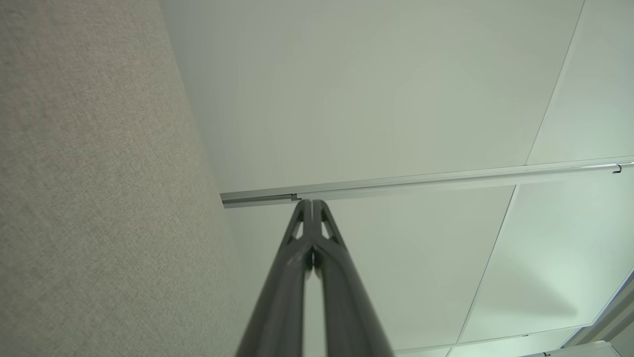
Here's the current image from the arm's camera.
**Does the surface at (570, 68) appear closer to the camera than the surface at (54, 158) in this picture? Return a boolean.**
False

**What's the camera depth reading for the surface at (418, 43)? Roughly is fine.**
59 cm.

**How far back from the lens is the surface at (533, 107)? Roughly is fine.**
68 cm.

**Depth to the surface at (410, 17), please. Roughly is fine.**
56 cm.

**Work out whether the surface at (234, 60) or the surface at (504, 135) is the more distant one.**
The surface at (504, 135).

